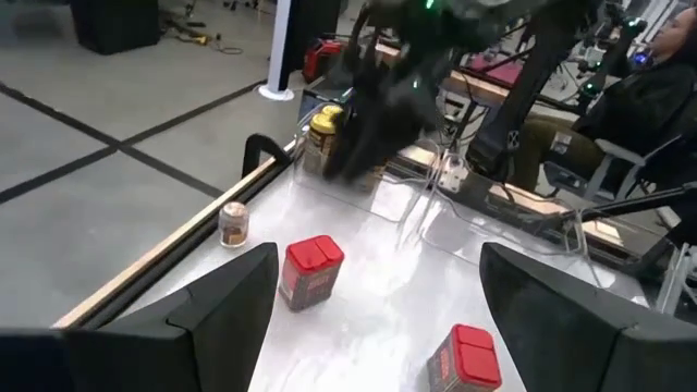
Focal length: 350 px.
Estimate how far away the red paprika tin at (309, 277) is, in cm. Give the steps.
Physical size ~ 9.6 cm
Edge pixels: (304, 308), (318, 236)
Size in the image = sqrt((318 - 304)**2 + (308 - 236)**2) = 73 px
Depth = focal length * physical size / size in the image = 350 * 9.6 / 73 = 46.0 cm
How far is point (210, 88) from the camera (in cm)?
284.4
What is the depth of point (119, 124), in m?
2.16
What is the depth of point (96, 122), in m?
2.11
